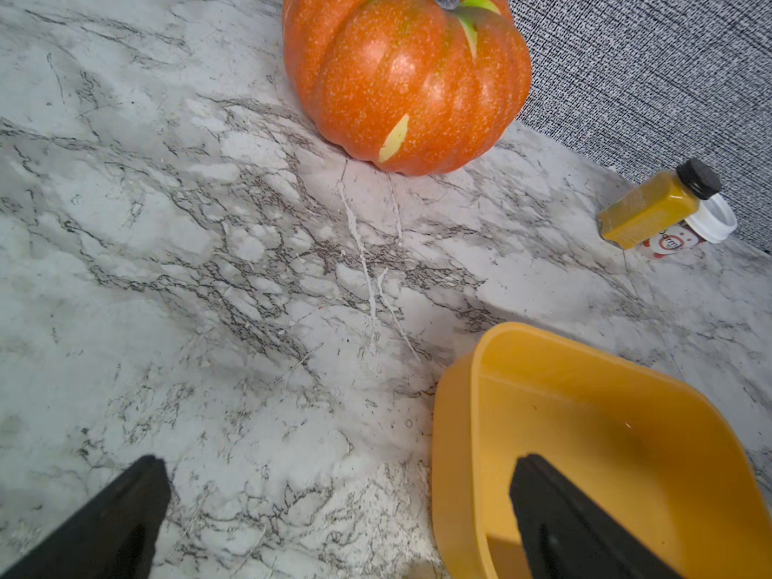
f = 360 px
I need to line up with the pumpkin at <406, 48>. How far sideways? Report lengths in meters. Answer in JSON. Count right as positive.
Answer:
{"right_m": 0.052}
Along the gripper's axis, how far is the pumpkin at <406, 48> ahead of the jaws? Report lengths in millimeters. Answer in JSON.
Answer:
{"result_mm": 227}
